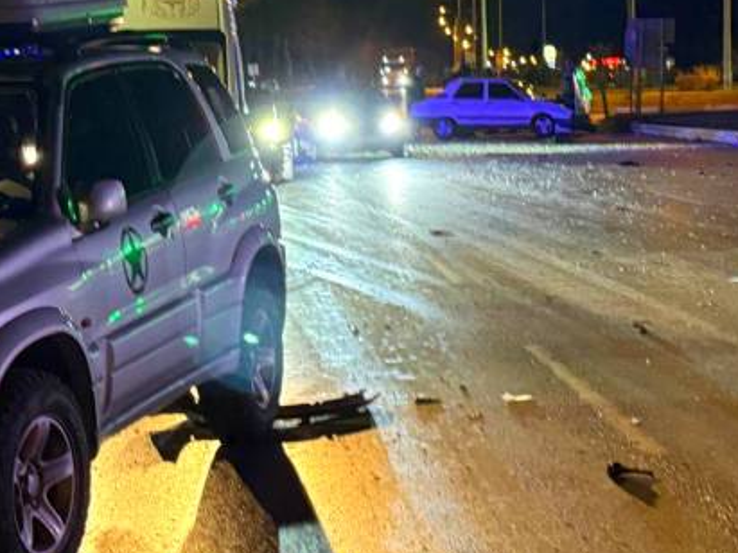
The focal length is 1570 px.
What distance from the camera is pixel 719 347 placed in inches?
406

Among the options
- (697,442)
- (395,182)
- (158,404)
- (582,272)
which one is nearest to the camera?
(158,404)

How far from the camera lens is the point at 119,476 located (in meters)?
7.26

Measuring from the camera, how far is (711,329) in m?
11.0

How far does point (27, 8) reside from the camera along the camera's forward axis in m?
6.94

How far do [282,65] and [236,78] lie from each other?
54.0m

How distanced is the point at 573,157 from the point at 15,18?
84.4ft

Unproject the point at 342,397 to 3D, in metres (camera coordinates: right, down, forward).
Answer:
(-0.15, 0.67, 8.68)

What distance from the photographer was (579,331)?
1094 cm

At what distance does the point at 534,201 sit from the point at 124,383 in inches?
613

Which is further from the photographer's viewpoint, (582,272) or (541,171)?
(541,171)

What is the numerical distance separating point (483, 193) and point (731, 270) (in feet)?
30.2

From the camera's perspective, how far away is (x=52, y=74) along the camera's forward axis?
20.1 ft

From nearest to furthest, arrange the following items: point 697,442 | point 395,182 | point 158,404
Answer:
point 158,404, point 697,442, point 395,182

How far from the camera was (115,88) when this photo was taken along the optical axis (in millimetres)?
6717

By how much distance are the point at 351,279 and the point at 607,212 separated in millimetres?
6577

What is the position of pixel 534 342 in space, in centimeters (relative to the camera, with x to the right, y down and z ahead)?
(110, 43, 1055)

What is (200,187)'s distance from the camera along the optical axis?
6993 millimetres

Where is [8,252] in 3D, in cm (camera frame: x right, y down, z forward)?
(-122, -8, 527)

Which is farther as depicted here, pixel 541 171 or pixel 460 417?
pixel 541 171

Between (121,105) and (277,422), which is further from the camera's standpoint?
(277,422)

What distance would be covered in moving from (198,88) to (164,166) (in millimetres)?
813

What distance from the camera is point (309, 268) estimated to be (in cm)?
1453
